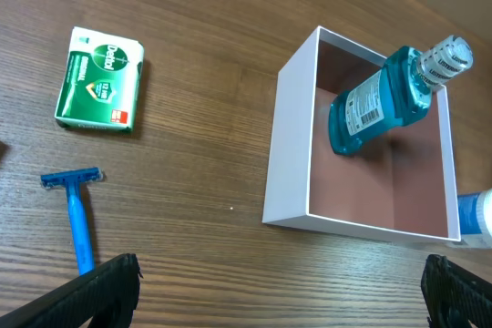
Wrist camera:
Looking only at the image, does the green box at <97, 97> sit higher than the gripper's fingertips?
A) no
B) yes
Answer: B
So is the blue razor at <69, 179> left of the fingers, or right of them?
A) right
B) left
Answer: B
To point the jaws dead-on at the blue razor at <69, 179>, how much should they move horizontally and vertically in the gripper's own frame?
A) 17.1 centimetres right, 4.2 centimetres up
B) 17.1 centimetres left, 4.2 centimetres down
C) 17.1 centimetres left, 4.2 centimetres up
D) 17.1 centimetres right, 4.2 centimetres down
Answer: B
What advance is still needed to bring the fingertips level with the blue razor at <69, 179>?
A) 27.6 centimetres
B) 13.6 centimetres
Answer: B
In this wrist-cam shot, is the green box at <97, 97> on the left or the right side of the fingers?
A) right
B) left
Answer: B
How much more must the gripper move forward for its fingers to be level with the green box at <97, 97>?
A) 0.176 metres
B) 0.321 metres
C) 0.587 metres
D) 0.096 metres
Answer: A
